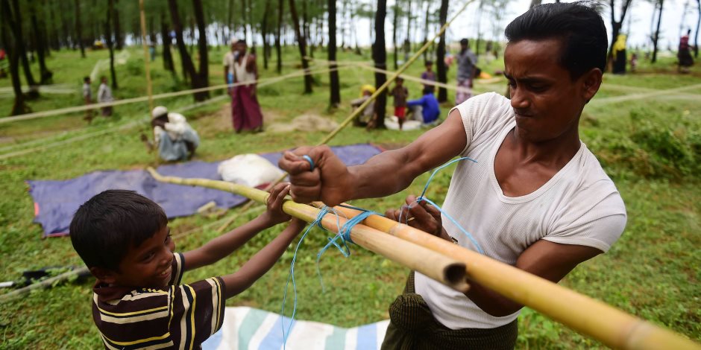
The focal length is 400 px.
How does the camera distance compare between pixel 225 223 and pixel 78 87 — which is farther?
pixel 78 87

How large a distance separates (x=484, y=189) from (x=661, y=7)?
1091 inches

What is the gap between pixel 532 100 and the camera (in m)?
1.13

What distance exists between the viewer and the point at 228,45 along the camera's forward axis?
3859 cm

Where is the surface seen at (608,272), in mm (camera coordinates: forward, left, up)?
(3371, -2176, -820)

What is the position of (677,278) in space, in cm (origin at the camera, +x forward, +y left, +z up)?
(325, -265, -84)

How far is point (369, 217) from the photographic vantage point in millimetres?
1211

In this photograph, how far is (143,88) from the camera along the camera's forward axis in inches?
632

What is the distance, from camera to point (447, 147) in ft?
4.32

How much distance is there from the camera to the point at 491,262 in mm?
814

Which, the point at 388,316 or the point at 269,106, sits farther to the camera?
the point at 269,106

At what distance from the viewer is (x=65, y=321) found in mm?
2918

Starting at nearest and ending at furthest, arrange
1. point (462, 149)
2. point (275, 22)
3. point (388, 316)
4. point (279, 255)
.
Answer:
point (462, 149)
point (279, 255)
point (388, 316)
point (275, 22)

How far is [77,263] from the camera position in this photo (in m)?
3.75

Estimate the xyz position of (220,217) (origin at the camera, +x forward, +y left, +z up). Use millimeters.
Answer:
(4711, 1532, -505)

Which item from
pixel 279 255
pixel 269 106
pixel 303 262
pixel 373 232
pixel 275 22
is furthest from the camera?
pixel 275 22

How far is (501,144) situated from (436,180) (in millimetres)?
3972

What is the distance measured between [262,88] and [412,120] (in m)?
7.04

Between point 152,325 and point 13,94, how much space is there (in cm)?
1561

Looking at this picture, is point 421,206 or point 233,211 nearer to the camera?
point 421,206

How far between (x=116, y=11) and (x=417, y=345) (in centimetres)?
2513

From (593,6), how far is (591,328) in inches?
38.5

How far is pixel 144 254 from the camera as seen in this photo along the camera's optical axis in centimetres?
132
